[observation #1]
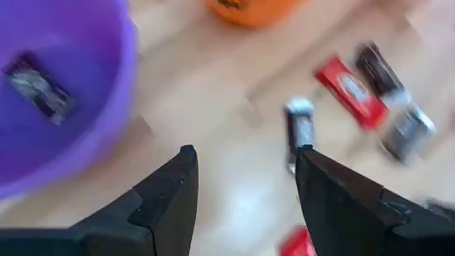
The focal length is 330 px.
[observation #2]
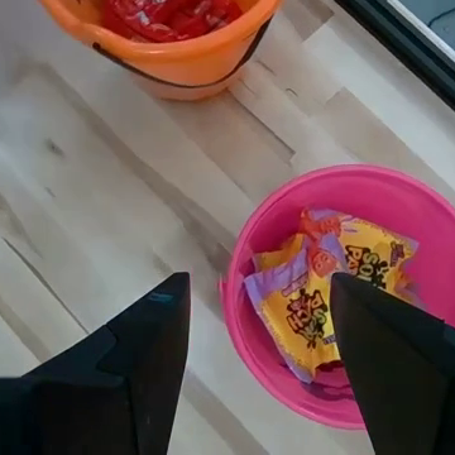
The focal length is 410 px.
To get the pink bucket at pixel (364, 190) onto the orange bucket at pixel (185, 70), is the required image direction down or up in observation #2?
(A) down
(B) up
(B)

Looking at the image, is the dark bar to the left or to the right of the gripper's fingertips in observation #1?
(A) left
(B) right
(A)

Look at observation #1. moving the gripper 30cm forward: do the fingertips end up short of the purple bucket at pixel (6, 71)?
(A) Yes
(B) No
(B)

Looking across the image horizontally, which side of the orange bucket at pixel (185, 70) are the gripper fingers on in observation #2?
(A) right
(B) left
(A)

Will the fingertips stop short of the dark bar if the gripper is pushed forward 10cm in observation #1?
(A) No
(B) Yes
(B)

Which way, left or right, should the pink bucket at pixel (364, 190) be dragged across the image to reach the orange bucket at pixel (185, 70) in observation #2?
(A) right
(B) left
(B)

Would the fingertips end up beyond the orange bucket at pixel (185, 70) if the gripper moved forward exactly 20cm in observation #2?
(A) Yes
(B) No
(A)

